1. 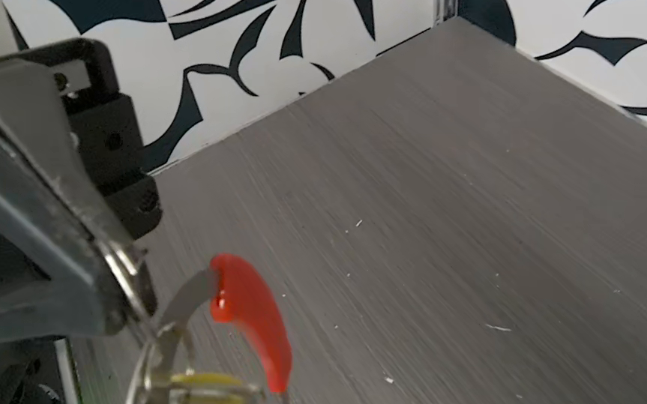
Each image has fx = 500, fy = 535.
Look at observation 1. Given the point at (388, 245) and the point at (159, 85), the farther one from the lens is the point at (159, 85).
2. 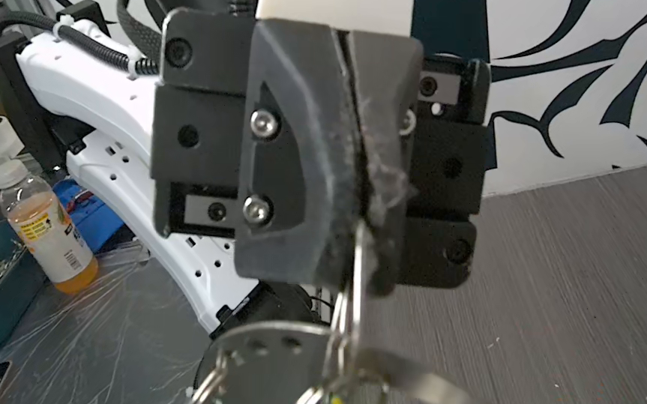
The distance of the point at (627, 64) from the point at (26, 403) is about 86 cm.
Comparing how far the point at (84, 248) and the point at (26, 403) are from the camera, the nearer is the point at (26, 403).
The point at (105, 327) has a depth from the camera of 69 cm.
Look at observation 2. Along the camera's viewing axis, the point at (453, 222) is 15 cm out.
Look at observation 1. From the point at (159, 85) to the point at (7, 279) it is 62 cm.
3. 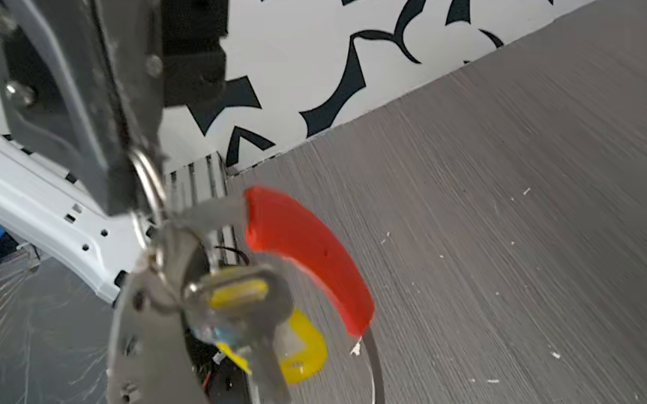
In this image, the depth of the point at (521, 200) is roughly 55 cm.
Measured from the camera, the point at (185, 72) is 18 cm away.
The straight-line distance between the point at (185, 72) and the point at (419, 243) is 42 cm.
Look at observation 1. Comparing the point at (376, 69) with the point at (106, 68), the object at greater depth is the point at (376, 69).
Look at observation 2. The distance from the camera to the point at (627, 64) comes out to 66 cm.
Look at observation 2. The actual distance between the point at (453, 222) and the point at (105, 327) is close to 65 cm.
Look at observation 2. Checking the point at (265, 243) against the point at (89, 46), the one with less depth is the point at (265, 243).
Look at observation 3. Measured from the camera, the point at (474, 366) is 46 cm away.
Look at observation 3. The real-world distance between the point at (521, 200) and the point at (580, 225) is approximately 6 cm.
